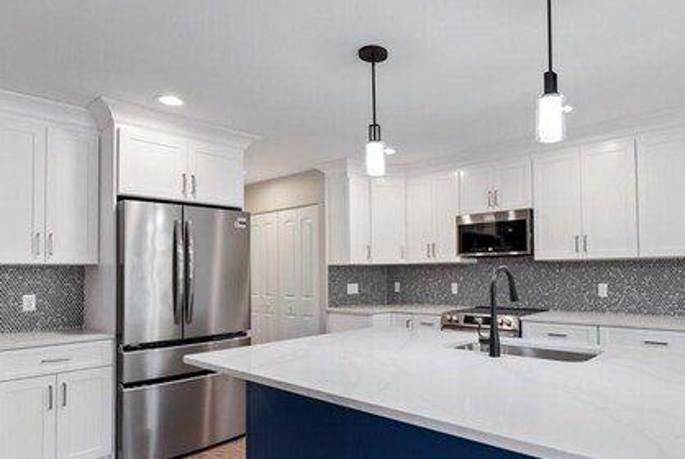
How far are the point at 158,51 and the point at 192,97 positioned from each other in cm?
65

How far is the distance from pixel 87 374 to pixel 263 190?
322 centimetres

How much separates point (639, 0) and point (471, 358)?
163 cm

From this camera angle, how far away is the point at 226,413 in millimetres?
3720

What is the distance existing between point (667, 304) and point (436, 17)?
9.38 feet

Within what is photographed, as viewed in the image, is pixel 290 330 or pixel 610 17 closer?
pixel 610 17

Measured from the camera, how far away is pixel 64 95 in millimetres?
3281

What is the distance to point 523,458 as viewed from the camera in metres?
1.33

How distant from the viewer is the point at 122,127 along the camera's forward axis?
347 cm

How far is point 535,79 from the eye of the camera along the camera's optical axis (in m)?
2.72

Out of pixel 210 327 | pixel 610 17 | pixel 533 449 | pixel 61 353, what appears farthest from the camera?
pixel 210 327

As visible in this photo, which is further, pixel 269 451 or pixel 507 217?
pixel 507 217

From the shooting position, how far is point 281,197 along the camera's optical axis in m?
5.74

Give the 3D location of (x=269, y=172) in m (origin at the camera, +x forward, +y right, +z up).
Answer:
(5.54, -0.77, 0.61)

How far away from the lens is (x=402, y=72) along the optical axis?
2.71 m

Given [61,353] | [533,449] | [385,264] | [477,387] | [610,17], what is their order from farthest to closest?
[385,264], [61,353], [610,17], [477,387], [533,449]

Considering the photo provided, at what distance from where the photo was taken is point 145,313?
339 centimetres

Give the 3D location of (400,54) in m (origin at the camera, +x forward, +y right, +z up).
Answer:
(2.48, 0.31, 0.88)

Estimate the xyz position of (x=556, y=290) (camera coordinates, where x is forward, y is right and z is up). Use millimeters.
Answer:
(4009, 1902, -547)

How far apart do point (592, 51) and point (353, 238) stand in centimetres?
289

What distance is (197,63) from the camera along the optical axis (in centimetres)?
269

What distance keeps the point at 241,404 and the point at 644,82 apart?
3610 millimetres
